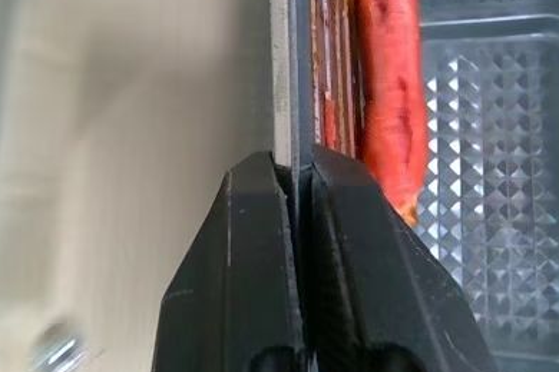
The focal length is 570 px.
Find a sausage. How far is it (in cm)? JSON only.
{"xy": [396, 132], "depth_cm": 12.9}
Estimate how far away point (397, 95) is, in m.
0.13
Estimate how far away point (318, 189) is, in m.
0.08
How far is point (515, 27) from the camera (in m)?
0.31
